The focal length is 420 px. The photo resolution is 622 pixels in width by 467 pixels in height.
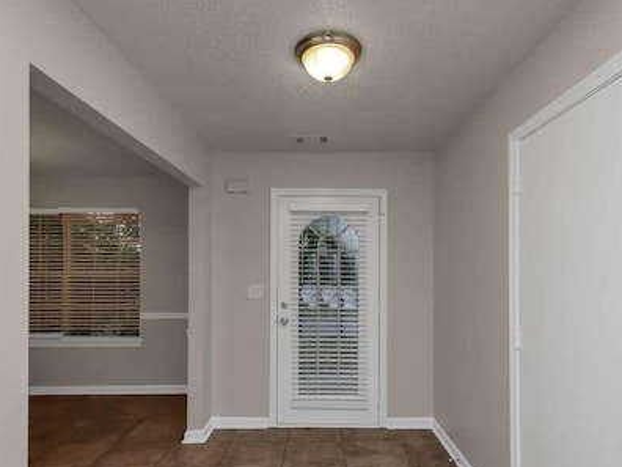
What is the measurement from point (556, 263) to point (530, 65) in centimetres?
95

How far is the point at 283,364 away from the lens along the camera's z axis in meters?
3.69

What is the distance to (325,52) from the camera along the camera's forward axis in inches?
74.1

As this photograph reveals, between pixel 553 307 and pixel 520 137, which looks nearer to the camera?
pixel 553 307

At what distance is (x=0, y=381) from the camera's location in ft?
4.06

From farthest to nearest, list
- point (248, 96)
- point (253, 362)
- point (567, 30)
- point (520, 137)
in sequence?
point (253, 362)
point (248, 96)
point (520, 137)
point (567, 30)

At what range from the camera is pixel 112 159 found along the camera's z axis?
162 inches

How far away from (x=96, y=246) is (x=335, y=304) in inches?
116

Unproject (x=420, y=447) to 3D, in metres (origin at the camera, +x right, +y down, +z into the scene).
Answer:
(0.87, 1.69, 3.21)

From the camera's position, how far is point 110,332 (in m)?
4.83

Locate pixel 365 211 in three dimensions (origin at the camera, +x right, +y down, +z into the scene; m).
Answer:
(0.49, -0.18, 3.76)

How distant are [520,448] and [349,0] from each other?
84.7 inches

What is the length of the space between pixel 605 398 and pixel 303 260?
8.61 ft

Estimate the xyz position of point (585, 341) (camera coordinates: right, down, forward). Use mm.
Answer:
(1029, 410, 1529)

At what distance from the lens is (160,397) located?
15.4ft

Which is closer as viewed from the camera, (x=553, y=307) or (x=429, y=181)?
(x=553, y=307)

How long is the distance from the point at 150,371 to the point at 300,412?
2.07m

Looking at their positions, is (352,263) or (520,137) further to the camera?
(352,263)

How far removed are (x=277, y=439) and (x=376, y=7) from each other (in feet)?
10.3

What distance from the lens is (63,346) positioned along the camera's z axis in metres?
4.76

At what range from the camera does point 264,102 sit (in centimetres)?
266

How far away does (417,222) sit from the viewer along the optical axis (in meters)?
3.76

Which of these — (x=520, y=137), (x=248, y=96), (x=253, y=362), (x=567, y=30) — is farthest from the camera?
(x=253, y=362)
